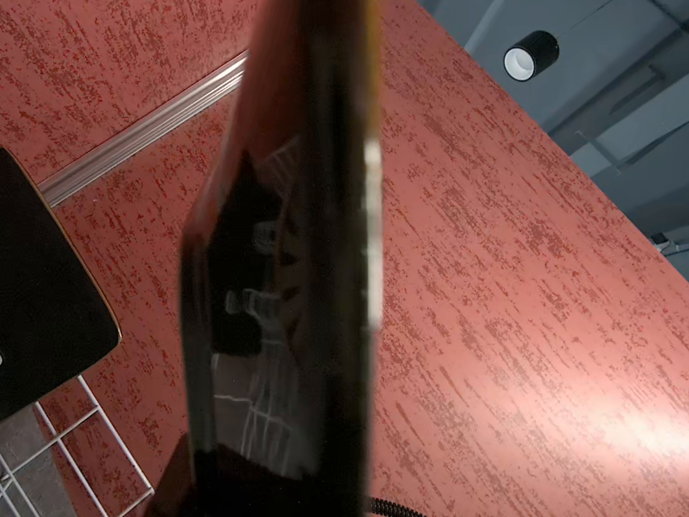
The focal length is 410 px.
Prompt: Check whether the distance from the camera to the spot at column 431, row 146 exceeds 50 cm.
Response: Yes.

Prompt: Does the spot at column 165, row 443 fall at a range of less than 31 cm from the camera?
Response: No.

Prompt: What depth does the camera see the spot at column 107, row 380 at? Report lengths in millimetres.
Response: 613 mm.

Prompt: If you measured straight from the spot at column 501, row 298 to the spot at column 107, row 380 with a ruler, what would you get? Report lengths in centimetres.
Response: 64.2 cm.

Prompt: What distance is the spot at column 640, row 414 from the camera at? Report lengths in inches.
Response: 29.9 in.

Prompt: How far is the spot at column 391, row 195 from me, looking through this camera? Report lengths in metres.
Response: 0.759 m.

